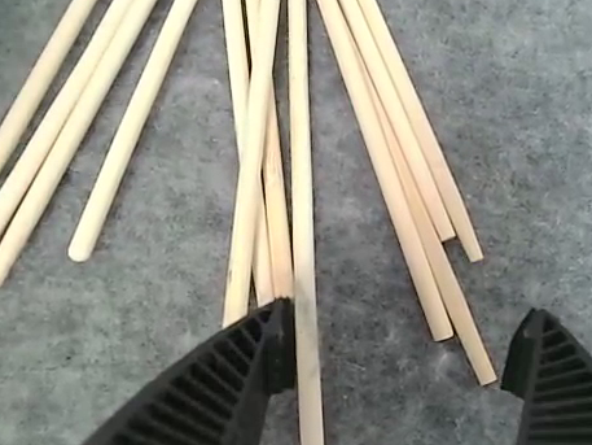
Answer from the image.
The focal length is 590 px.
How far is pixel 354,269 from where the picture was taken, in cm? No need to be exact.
~16 centimeters

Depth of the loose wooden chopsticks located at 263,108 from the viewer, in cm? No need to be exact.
~17 centimeters

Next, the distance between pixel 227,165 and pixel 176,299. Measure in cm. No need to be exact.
~4 centimeters

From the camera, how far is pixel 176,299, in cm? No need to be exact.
~16 centimeters

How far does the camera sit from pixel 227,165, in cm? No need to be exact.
~17 centimeters

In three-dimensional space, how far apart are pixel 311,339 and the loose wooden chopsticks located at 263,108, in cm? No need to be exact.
~7 centimeters

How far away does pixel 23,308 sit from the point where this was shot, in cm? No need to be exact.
~16 centimeters

